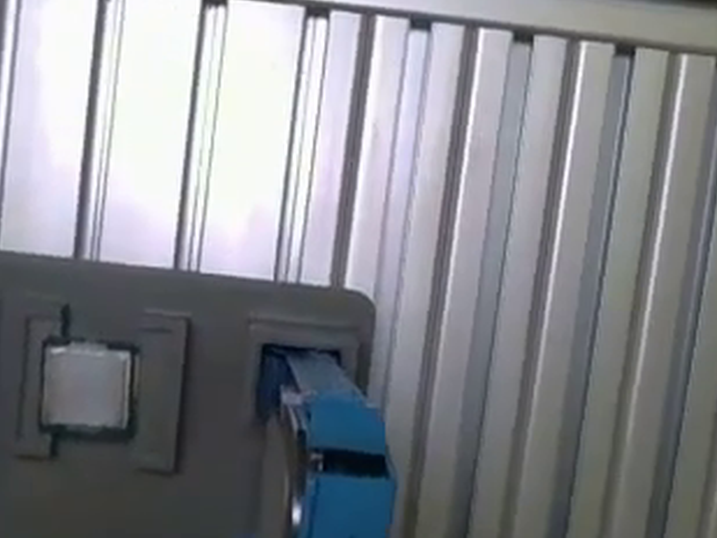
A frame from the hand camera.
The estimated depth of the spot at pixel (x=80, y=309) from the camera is 33.9 centimeters.
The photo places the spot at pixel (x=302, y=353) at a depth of 31.7 centimeters.
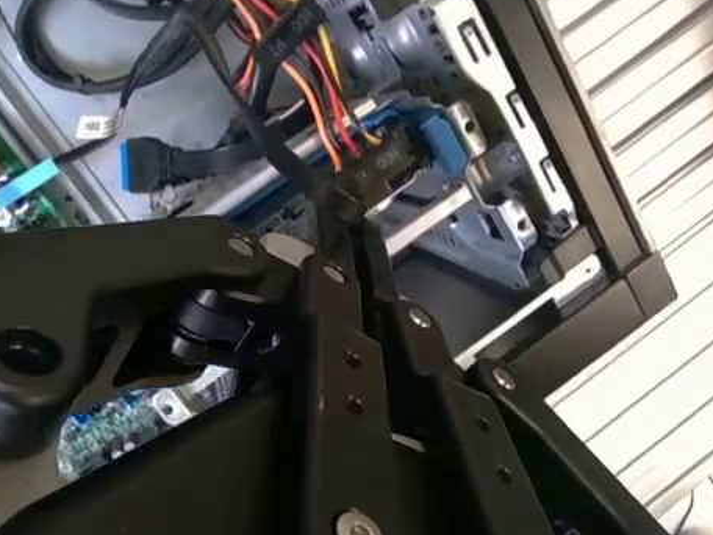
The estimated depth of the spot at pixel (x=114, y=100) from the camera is 29.8 centimeters.
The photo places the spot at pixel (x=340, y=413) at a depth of 8.0 centimeters.
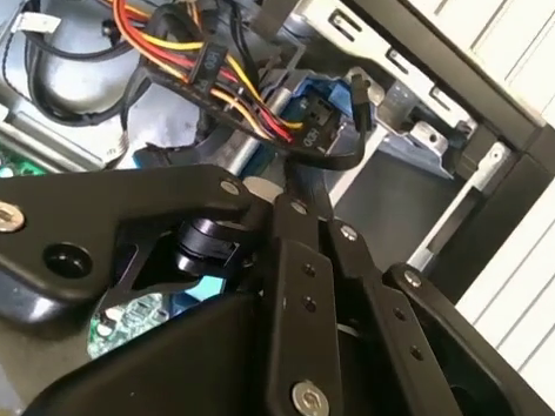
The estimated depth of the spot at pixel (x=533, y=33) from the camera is 35.0 centimeters.
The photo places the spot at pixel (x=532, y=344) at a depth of 44.3 centimeters.
